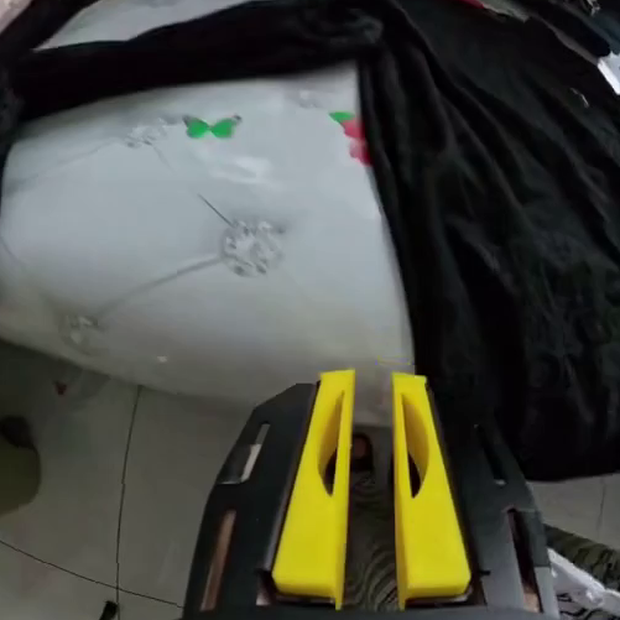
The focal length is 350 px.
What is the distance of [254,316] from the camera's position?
182 mm

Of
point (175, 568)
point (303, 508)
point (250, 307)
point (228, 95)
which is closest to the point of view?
point (303, 508)

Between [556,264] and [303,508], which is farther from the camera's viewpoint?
[556,264]

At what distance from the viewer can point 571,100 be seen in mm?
310

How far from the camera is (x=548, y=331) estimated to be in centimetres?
18.6

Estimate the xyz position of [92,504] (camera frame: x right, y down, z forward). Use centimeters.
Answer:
(-65.3, 50.7, 80.4)

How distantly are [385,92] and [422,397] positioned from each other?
0.242m

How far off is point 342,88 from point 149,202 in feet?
0.550

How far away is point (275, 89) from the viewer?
0.239 meters

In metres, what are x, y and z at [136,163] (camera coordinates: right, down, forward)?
(-0.108, -0.091, 0.197)

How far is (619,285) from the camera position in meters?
0.212

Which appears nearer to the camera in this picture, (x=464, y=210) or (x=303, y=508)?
(x=303, y=508)

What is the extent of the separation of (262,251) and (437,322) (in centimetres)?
10.2

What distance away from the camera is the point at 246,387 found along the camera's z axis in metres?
0.202

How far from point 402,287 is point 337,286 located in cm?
3.7

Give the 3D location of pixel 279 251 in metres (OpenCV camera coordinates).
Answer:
(-0.017, -0.031, 0.190)

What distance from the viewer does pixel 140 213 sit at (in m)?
0.187

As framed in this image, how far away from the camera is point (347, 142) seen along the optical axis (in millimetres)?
227

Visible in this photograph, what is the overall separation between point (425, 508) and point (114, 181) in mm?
227

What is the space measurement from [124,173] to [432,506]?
9.00 inches

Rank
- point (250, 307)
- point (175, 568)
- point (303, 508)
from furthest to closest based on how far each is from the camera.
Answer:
point (175, 568), point (250, 307), point (303, 508)

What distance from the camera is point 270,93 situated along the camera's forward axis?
0.236 metres

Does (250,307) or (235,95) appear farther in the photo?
(235,95)
